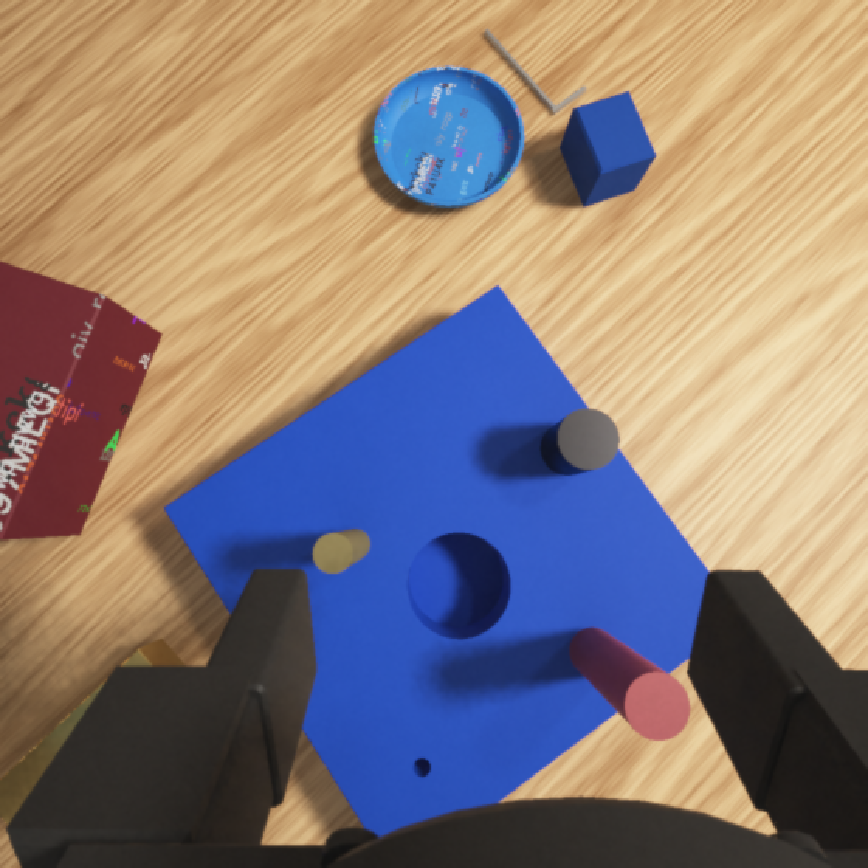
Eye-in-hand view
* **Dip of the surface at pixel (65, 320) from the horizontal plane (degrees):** 0°
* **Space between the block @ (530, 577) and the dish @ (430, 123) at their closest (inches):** 2 inches
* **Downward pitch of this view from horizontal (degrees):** 82°
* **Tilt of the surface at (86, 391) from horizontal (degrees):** 90°
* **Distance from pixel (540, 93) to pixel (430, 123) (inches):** 2 inches
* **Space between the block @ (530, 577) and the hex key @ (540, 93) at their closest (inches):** 4 inches
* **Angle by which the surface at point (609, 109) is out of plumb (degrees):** 90°
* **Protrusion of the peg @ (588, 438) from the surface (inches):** 1 inch
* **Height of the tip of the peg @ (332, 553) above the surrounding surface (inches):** 2 inches
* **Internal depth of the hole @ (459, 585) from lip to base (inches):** 1 inch
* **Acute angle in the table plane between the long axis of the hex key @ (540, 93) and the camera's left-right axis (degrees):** 52°
